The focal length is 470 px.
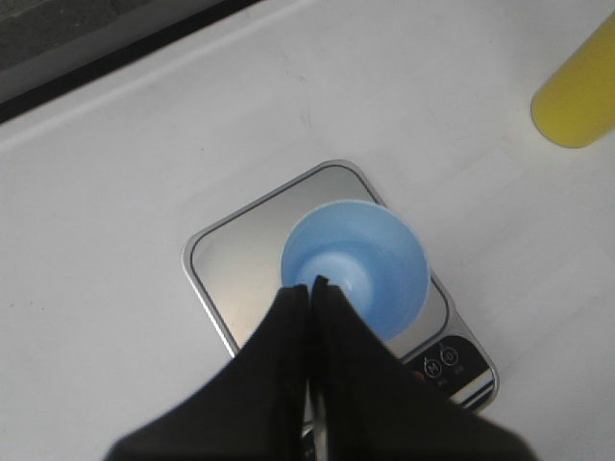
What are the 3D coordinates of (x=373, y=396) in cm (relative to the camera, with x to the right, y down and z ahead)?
(1.0, 2.8, 7.0)

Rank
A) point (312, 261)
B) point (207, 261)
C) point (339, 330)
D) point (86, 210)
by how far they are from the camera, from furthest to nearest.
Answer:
point (86, 210) > point (207, 261) > point (312, 261) > point (339, 330)

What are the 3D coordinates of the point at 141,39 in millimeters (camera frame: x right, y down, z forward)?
(-139, -142, 397)

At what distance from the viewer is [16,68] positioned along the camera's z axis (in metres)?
0.338

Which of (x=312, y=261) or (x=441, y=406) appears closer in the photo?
(x=441, y=406)

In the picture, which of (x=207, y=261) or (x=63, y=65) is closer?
(x=207, y=261)

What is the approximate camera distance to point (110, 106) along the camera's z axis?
0.383 m

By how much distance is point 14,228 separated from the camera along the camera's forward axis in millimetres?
347

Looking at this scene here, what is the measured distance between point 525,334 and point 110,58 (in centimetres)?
39.2

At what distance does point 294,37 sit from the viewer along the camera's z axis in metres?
0.418

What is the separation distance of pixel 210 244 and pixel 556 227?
0.899ft

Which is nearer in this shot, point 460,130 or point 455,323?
point 455,323

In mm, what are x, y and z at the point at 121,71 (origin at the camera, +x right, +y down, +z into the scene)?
(-155, -114, 393)

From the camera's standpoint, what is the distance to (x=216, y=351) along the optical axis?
33.1 centimetres

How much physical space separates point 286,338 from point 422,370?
0.254 meters

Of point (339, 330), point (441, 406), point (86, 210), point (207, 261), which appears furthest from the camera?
point (86, 210)

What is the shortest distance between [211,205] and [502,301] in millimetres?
233

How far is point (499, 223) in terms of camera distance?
379mm

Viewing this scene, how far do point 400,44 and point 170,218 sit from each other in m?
0.252

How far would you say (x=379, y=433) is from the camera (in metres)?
0.060

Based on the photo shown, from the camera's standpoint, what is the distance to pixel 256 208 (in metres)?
0.327

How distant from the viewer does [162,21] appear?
0.390 metres

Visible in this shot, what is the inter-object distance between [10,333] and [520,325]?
1.191 ft
